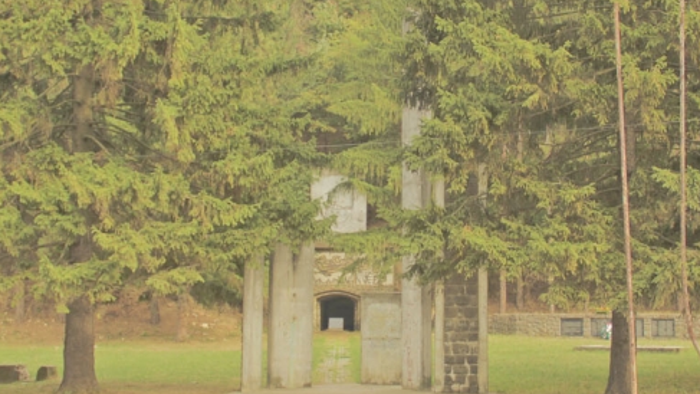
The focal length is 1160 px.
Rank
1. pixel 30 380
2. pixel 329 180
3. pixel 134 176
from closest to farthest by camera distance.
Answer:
pixel 134 176, pixel 30 380, pixel 329 180

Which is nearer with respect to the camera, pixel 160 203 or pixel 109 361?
pixel 160 203

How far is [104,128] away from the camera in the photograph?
20.8 m

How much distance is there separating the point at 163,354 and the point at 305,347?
16.5 meters

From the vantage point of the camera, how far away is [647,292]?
57.7ft

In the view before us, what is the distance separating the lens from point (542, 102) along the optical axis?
18.1 meters

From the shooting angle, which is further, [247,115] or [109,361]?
[109,361]

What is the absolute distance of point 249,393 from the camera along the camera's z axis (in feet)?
69.3

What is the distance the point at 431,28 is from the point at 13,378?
1332cm

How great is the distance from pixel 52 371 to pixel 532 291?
114 feet

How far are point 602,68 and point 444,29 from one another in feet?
8.98

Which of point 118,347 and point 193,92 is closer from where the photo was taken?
point 193,92

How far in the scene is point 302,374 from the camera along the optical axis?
2199cm

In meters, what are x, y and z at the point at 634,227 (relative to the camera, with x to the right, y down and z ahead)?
(4.36, 0.47, 17.90)

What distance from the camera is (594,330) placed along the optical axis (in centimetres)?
4688

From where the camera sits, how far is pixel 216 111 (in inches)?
743

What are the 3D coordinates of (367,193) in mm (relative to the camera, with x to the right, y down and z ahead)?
(319, -67, 21597)

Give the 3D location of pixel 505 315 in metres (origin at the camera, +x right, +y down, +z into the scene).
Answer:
(6.50, 4.97, 48.85)

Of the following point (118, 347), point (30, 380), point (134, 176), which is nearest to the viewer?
point (134, 176)

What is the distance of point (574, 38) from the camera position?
19.2 metres

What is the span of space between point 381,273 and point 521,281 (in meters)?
2.71

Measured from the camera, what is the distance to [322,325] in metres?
51.0

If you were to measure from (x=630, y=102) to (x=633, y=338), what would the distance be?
436cm
